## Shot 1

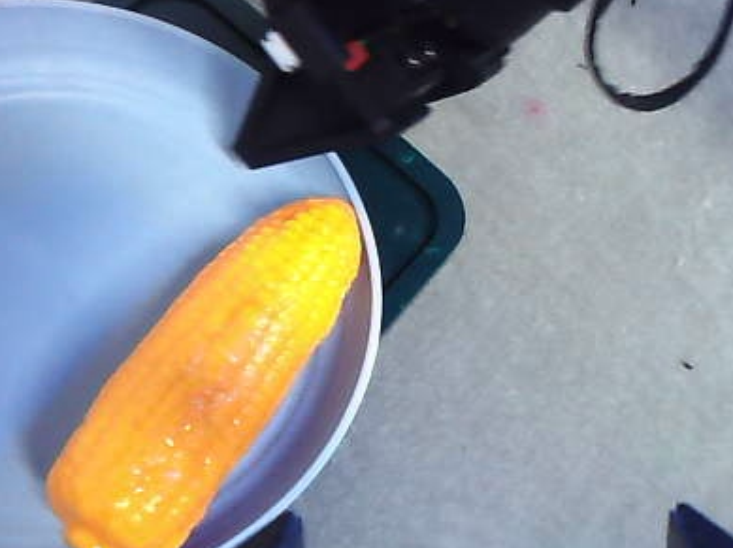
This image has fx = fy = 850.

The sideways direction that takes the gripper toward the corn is left.
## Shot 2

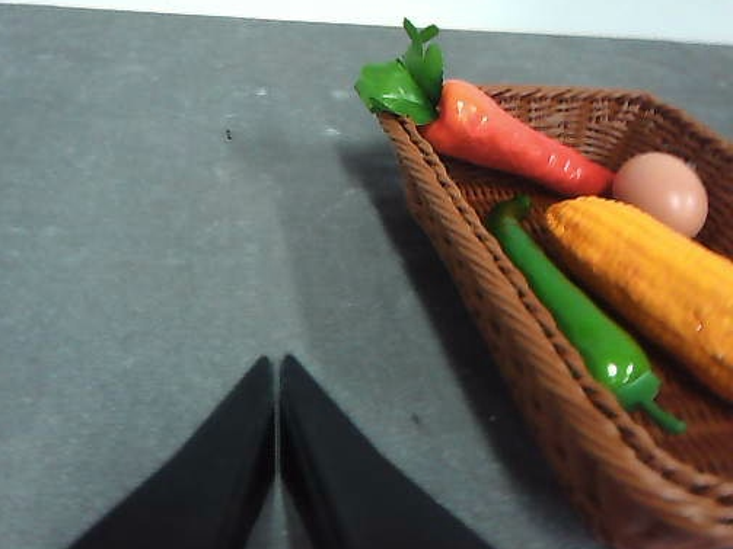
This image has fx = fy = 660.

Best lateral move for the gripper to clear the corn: left.
